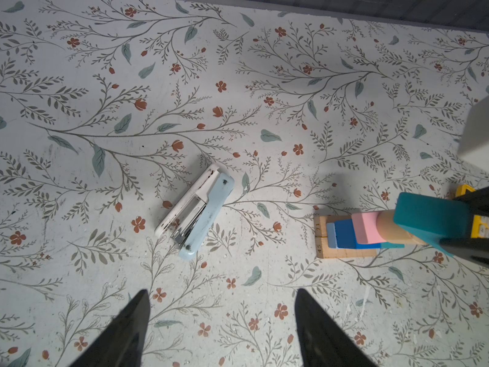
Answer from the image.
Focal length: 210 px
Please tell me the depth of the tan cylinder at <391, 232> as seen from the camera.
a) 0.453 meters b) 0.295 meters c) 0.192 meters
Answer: c
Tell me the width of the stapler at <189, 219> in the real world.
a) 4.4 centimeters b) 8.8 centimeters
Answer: a
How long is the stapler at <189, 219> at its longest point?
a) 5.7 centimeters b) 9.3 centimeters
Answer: b
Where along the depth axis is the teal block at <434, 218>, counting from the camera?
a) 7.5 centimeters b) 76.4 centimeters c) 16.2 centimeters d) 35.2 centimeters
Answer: c
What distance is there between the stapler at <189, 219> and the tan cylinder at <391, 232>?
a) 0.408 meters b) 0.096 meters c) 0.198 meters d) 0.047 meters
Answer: c
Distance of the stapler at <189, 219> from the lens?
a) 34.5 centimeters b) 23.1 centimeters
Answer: b
